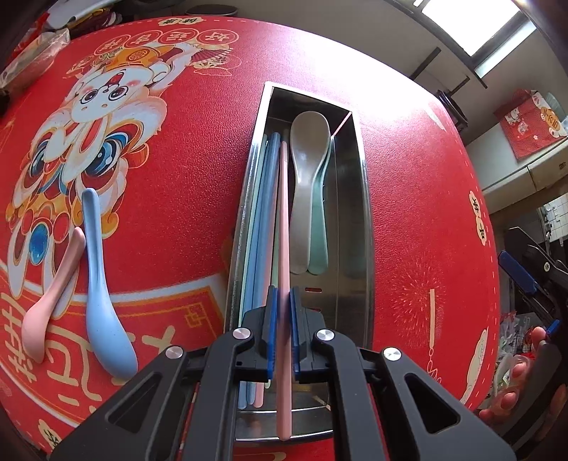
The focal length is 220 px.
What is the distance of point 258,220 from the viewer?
0.162m

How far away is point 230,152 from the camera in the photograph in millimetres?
180

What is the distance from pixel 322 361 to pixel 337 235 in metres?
0.131

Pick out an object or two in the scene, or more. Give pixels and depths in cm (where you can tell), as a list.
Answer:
- blue spoon (97, 283): 11.1 cm
- steel tray (361, 198): 15.9 cm
- pink chopstick (283, 227): 14.2 cm
- grey spoon (306, 170): 17.4 cm
- pink spoon (53, 294)
- green spoon (319, 248): 16.0 cm

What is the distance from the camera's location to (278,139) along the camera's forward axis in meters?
0.185

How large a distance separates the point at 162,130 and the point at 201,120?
4.0cm

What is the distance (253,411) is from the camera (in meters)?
0.123

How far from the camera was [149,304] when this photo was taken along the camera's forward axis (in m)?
0.129

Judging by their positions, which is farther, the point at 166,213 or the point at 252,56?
the point at 252,56

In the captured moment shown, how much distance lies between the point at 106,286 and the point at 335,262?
0.182m

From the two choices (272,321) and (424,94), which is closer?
(272,321)

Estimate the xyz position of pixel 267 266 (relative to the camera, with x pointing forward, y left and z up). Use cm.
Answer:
(15.2, 1.0, -2.2)

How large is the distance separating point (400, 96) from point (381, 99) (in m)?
0.091

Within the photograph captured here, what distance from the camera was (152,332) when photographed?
0.124 meters

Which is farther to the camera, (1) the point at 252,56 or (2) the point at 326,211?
(1) the point at 252,56

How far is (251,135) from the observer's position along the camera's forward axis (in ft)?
0.629

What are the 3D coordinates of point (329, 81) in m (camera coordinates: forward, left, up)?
(0.262, -0.071, 0.232)

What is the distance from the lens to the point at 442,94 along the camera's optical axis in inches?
30.04
